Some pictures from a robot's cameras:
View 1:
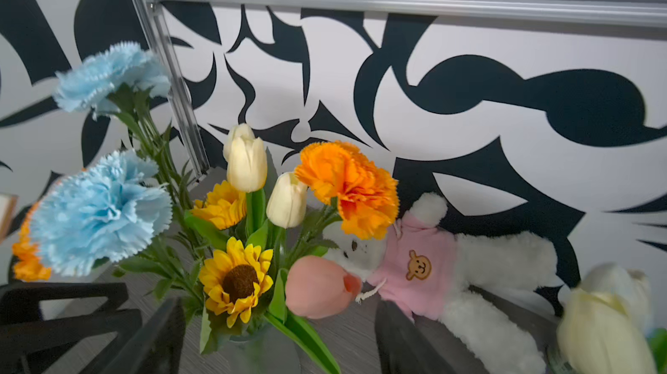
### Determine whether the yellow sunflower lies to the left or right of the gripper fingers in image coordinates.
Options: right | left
left

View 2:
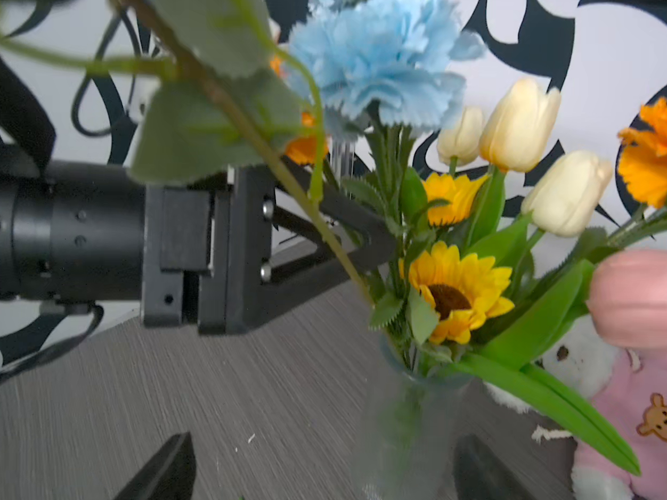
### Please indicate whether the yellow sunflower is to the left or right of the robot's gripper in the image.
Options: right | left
right

